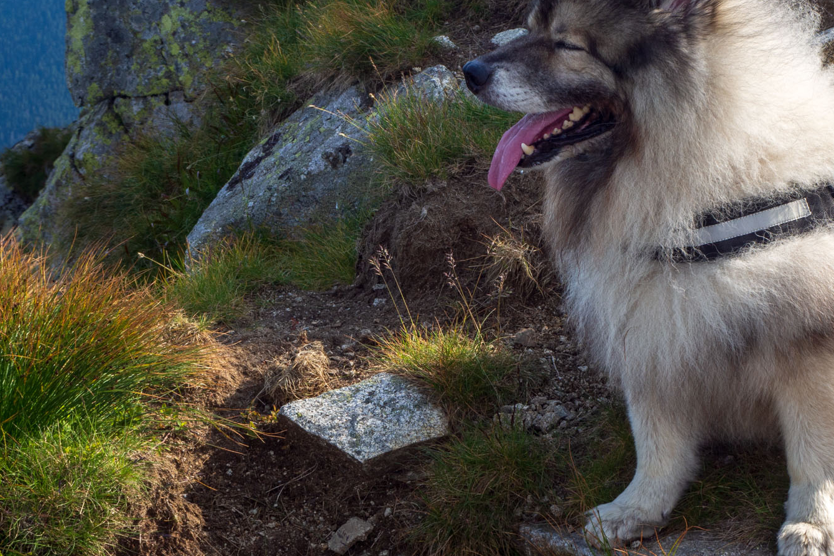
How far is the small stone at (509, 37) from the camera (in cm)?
569.9
